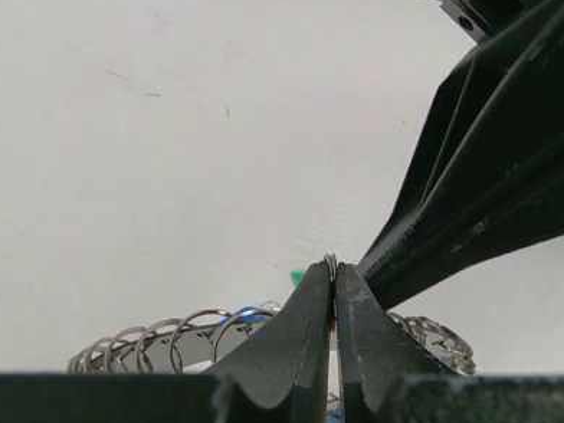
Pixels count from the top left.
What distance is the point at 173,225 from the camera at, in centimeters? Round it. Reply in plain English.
The range from the camera to the point at 173,225 is 46cm.
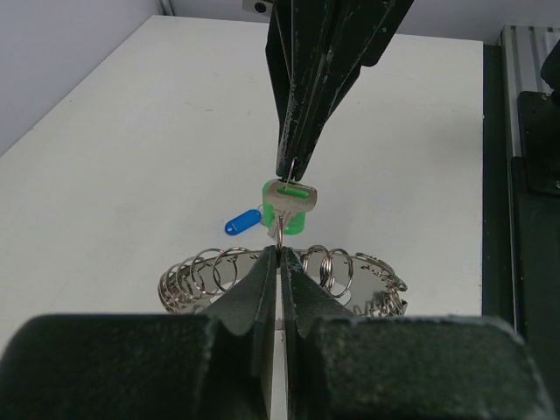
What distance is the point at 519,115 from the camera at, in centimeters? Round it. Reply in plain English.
The range from the camera to the point at 519,115 is 48cm.
